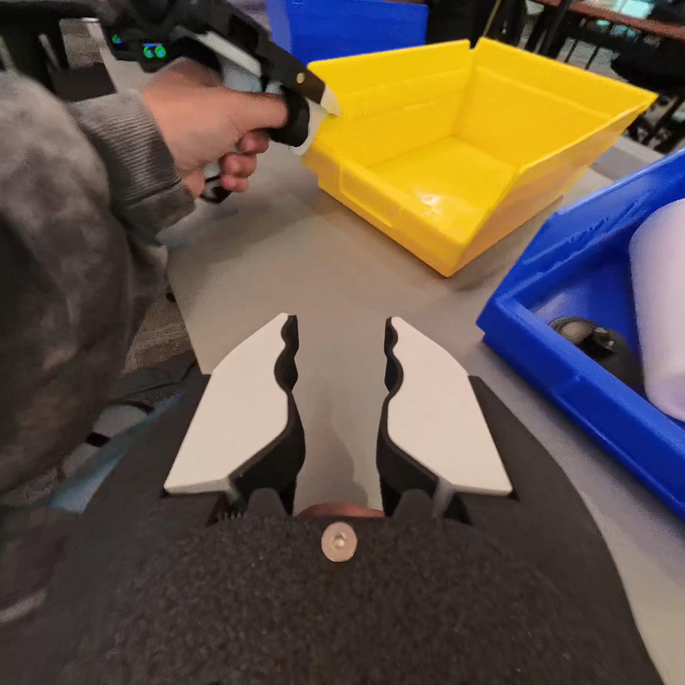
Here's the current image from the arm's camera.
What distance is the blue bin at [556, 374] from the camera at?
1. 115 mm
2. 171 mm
2.
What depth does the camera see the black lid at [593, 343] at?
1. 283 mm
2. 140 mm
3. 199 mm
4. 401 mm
3.
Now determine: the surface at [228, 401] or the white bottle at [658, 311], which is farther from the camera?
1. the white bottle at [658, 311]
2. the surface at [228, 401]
1.
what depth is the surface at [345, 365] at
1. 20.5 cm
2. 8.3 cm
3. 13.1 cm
1.
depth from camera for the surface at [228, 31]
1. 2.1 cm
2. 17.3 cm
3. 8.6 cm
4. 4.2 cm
2.
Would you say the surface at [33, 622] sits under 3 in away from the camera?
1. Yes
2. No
2.
